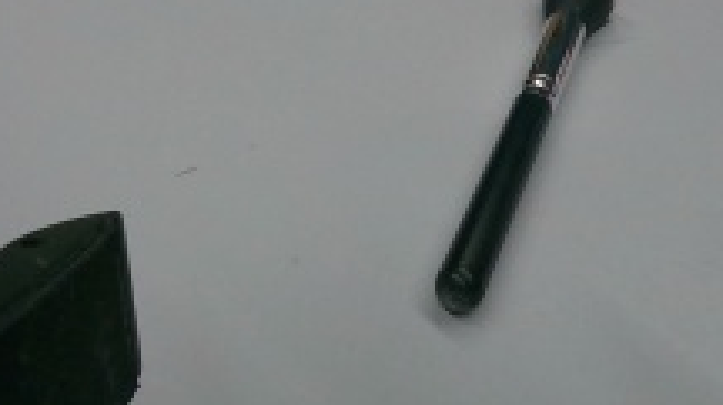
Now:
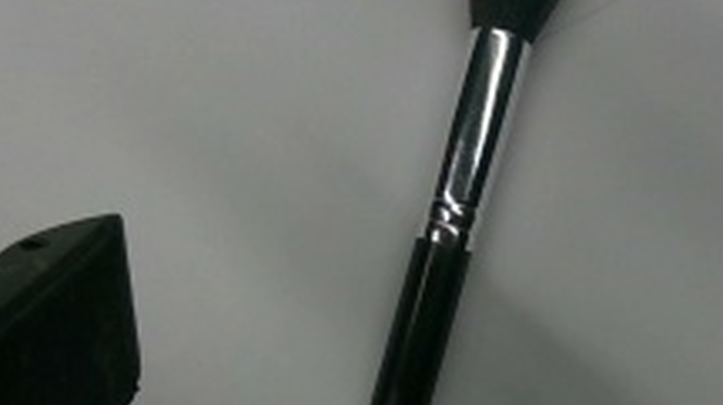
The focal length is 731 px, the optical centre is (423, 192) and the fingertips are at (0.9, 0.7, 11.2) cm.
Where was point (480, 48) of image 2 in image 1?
[558, 20]
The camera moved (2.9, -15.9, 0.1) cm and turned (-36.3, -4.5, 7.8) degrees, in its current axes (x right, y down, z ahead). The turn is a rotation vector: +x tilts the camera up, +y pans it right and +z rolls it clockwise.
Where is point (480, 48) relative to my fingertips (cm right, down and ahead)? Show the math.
Same point in image 1: (558, 20)
Lens distortion: small
With the camera's turn undone = (558, 20) rotated by (36.3, 4.5, -7.8) degrees = (625, -717)
Parallax in y = -717 − 48 = -765 px
Pixels from centre = -717 − 192 = -909 px
Depth = (focal length × move down − pixels from centre × move ahead) / parallax = (731 × (-15.9) − (-909) × 0.1) / (-765) = (-11622.9 − (-90.9)) / (-765) = -11532 / (-765) = 15.1 cm
Right of the camera = (x − centre x) × depth / focal length = (480 − 423) × 15.1 / 731 = 1.2 cm
Down from the camera = (y − centre y) × depth / focal length = (48 − 192) × 15.1 / 731 = -3.0 cm
From the fingertips = (right, down, depth) − fingertips = (1.2, -3.0, 15.1) − (0.9, 0.7, 11.2) = (0.3, -3.7, 3.9) cm
Would closing now pinch that exact spot? no
